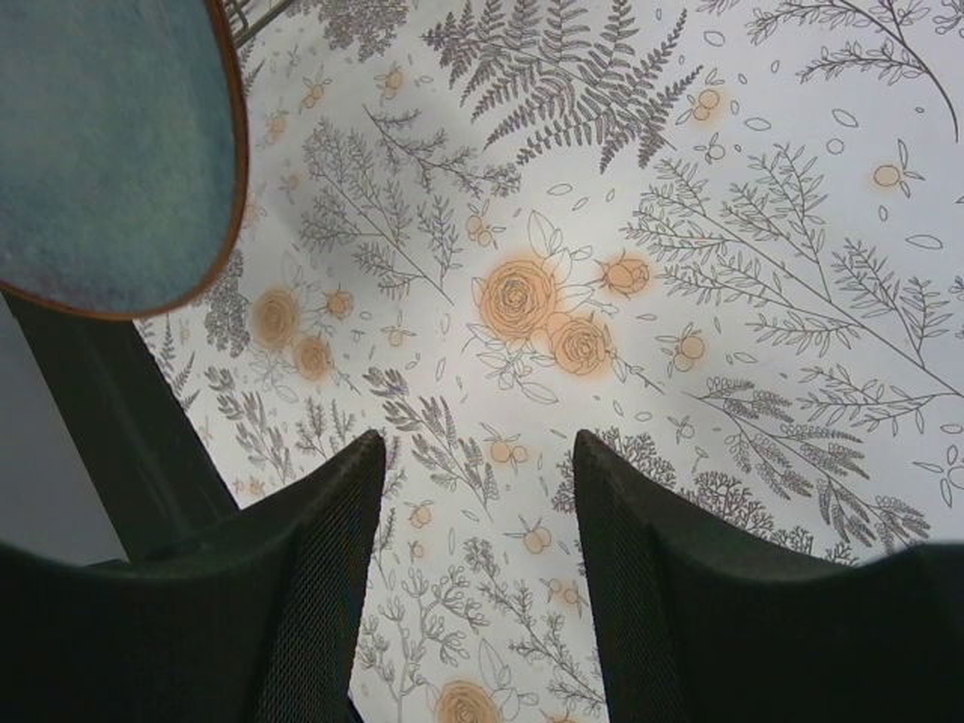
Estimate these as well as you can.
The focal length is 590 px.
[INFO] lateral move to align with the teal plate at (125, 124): 4.3 in to the left
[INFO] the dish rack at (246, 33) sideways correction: 6.4 in to the left
